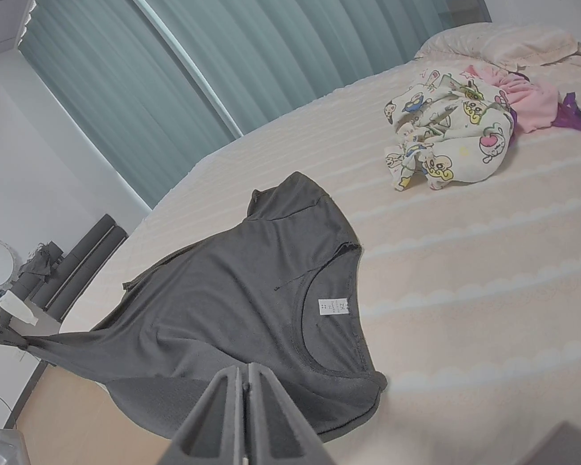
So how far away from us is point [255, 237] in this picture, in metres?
About 0.418 metres
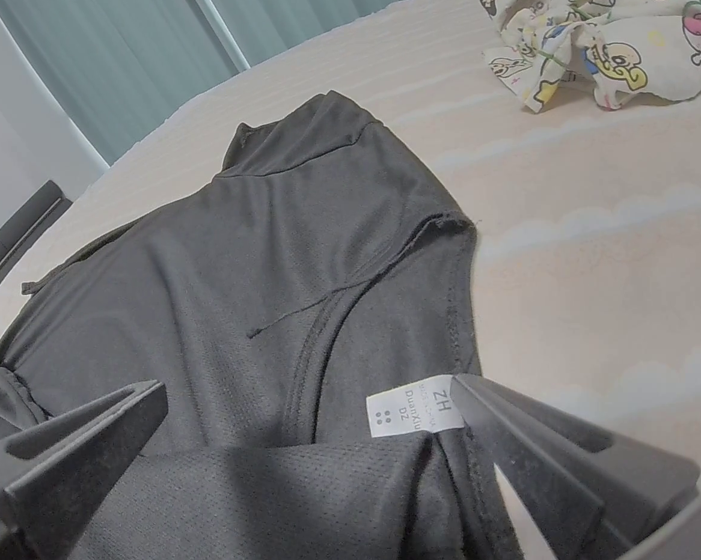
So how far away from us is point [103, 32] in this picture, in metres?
About 1.101 metres
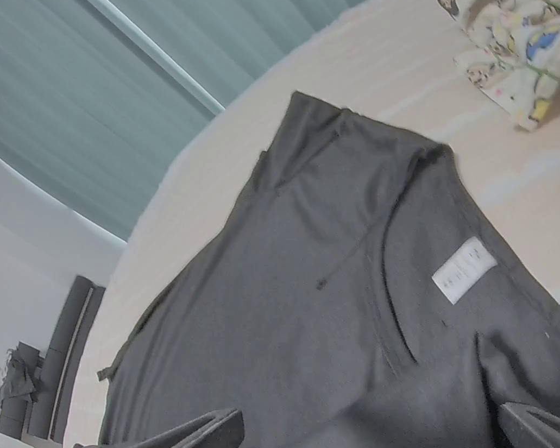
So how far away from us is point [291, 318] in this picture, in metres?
About 0.185 metres
